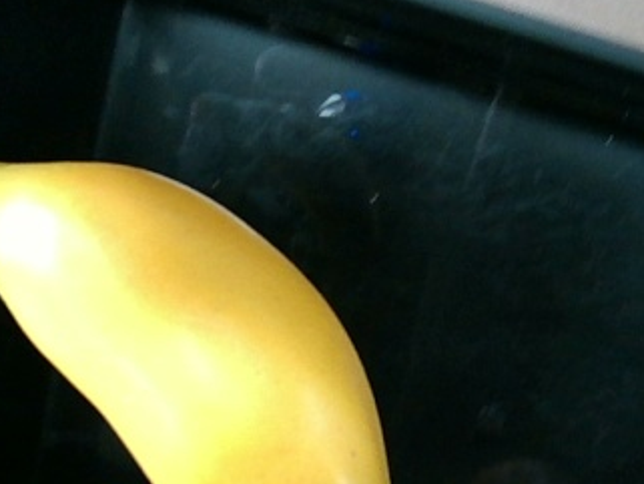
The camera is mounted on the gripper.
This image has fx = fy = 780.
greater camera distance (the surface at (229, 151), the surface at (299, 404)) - the surface at (229, 151)
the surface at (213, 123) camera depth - 248 mm
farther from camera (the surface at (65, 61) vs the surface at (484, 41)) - the surface at (65, 61)
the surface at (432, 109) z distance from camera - 243 mm
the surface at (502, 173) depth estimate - 246 mm
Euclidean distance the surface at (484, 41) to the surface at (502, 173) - 76 mm
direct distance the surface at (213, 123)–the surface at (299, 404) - 151 mm
